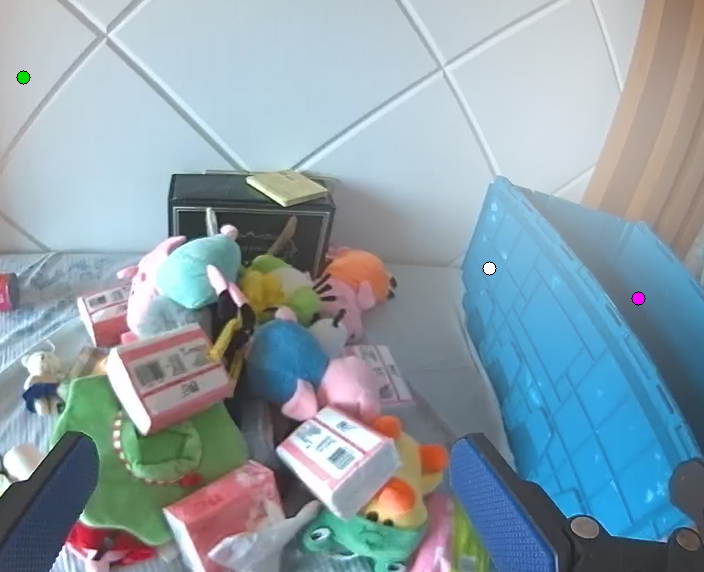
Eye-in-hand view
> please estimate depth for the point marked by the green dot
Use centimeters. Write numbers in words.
fifty-three centimetres
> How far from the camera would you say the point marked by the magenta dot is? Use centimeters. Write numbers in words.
seventy-six centimetres
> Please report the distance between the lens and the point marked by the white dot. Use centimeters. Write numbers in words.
sixty-eight centimetres
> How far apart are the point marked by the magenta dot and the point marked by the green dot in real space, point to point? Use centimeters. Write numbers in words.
one hundred twenty-five centimetres
